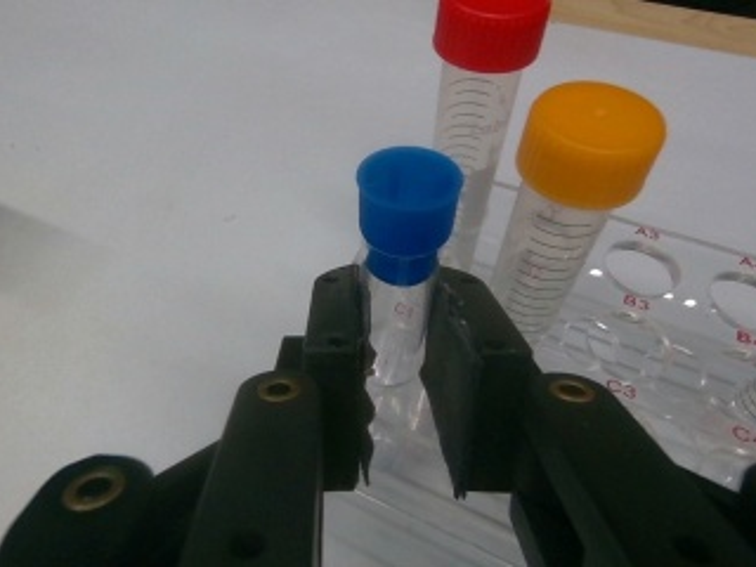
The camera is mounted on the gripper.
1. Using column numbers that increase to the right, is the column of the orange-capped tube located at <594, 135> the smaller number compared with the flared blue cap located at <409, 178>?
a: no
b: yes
a
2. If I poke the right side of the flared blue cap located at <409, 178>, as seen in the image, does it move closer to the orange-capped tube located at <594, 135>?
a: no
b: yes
a
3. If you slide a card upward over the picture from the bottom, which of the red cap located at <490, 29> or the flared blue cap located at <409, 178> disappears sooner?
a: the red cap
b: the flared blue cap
b
